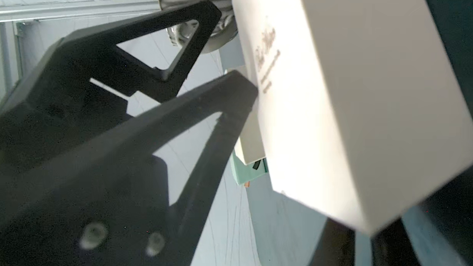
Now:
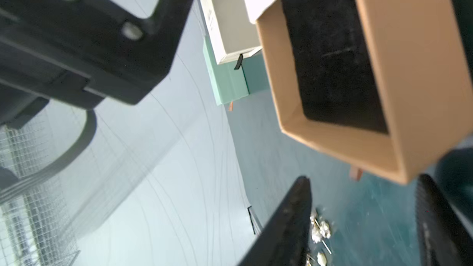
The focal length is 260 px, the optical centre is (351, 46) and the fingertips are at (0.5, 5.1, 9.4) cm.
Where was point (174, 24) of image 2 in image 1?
[197, 220]
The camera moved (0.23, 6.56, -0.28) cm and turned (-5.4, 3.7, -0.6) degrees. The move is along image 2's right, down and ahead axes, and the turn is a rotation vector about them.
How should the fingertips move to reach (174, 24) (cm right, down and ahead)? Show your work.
In image 1: (197, 220)
Lens distortion: small
With the camera's turn undone = (197, 220) rotated by (5.4, -3.7, 0.6) degrees = (181, 191)
Parallax in y = 191 − 24 = 167 px
Pixels from centre = 191 − 46 = 145 px
Depth = (focal length × move down − pixels from centre × move ahead) ÷ parallax = (260 × 6.56 − 145 × (-0.28)) ÷ 167 = (1705.6 − (-40.6)) ÷ 167 = 1746.2 ÷ 167 = 10.5 cm
Right of the camera = (x − centre x) × depth ÷ focal length = (174 − 351) × 10.5 ÷ 260 = -7.1 cm
Down from the camera = (y − centre y) × depth ÷ focal length = (24 − 46) × 10.5 ÷ 260 = -0.9 cm
Offset = (right, down, depth) − fingertips = (-7.1, -0.9, 10.5) − (0.5, 5.1, 9.4) = (-7.6, -6.0, 1.1) cm
Would the fingertips close on that exact spot? no
